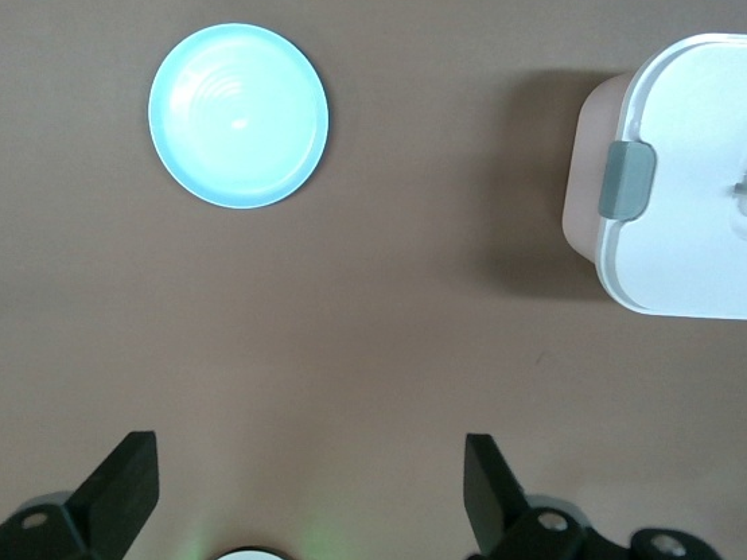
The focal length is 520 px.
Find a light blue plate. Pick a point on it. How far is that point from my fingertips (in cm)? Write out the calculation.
Where the fingertips would meet: at (310, 462), depth ≈ 16.4 cm
Light blue plate: at (238, 101), depth ≈ 54.6 cm
Forward = object depth − fingertip depth = 54.6 − 16.4 = 38.2 cm
Right of the fingertips ≈ -9.9 cm
Down from the fingertips ≈ -23.4 cm
Distance = √(forward² + right² + down²) = √(38.2² + (-9.9)² + (-23.4)²) = 45.9 cm
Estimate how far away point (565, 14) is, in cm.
53.7
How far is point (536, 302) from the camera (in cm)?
62.3
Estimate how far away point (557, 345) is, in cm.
64.0
